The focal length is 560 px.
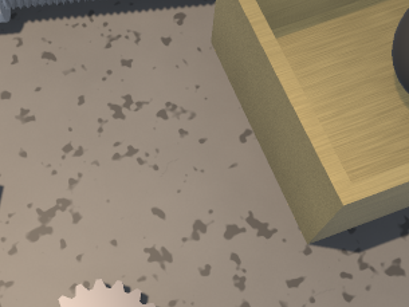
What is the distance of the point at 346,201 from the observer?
0.651 ft

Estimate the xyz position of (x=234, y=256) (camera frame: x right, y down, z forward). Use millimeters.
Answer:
(13, 45, 244)

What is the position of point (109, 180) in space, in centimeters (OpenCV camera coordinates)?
(-4.4, 1.2, 25.5)

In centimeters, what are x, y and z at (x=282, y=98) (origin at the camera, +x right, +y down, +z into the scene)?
(2.9, -2.1, 22.0)

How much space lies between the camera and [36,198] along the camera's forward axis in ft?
0.816

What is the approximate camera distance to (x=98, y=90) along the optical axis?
273mm

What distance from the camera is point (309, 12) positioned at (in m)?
0.288

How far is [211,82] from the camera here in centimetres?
27.8

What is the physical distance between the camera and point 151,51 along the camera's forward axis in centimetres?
28.3

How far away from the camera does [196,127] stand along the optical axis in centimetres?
26.8

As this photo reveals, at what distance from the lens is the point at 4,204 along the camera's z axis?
24.7 centimetres

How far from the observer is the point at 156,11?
29.3 centimetres
